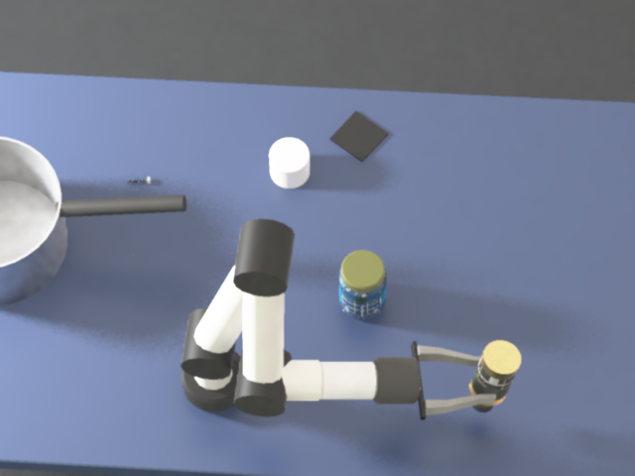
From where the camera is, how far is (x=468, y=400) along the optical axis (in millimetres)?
3006

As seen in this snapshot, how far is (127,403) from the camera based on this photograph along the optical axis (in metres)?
3.14

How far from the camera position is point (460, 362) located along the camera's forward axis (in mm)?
3046

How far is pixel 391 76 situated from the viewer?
4183mm

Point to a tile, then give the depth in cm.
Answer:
(358,136), 332.0 cm

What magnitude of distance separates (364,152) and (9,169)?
489 mm

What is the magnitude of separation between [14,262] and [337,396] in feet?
1.53

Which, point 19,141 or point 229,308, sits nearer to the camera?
point 229,308

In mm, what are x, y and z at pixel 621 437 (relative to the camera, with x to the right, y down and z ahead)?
(396, 260, 3109)

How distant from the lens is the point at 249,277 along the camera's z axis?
2781mm

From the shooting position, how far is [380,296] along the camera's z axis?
314.5 centimetres

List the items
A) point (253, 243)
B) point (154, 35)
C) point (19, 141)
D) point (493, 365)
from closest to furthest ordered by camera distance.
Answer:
point (253, 243) → point (493, 365) → point (19, 141) → point (154, 35)

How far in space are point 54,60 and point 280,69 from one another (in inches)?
15.71

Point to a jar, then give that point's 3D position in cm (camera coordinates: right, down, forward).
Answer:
(362,285), at (5.9, 6.1, 310.9)

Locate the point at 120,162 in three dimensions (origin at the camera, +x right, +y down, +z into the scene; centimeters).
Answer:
(-27.3, -10.5, 330.9)

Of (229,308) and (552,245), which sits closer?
(229,308)

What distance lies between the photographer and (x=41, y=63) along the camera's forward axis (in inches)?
165.48

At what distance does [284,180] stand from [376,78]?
946mm

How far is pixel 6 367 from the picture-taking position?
10.386 feet
